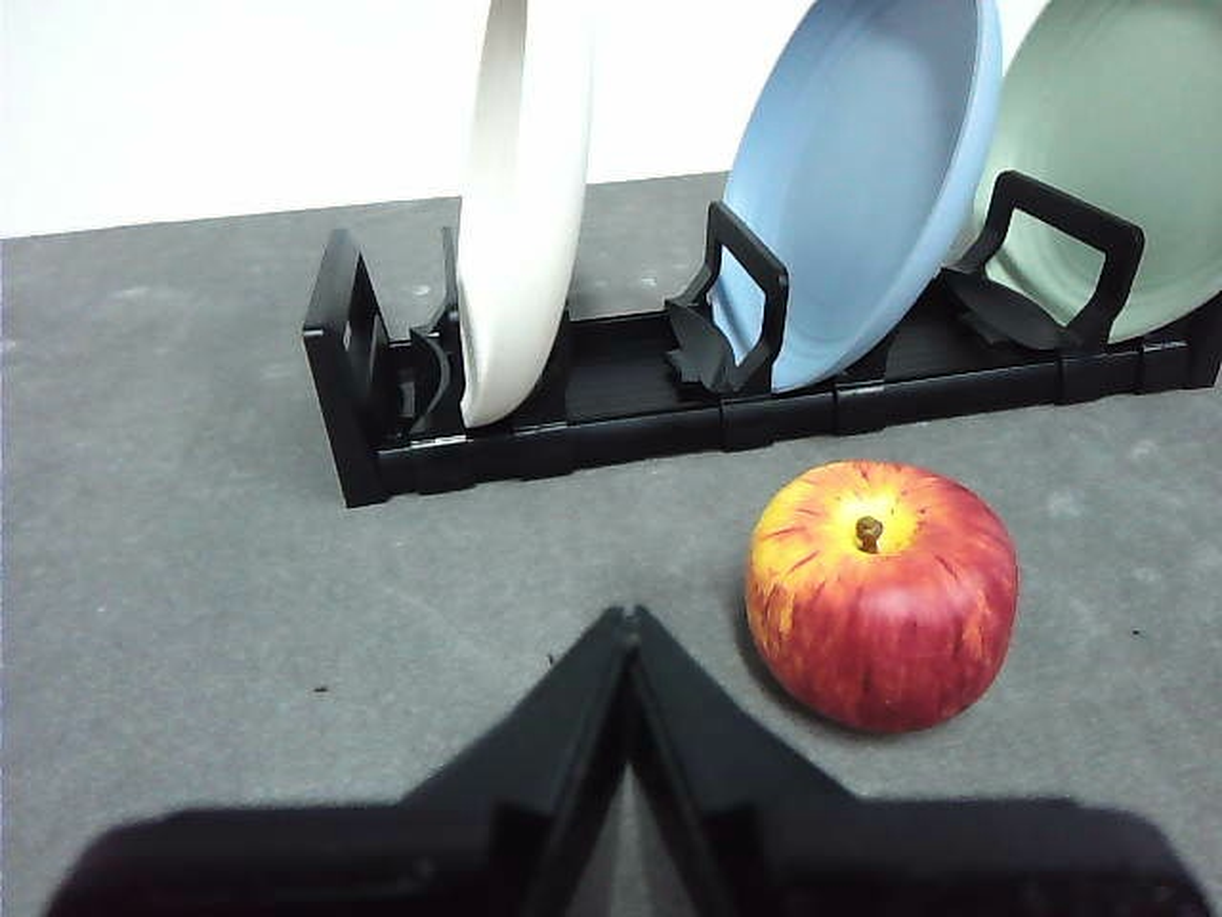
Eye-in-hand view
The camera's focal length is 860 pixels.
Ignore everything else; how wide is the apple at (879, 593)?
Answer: 7.0 centimeters
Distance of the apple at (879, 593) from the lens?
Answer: The depth is 21.9 centimeters.
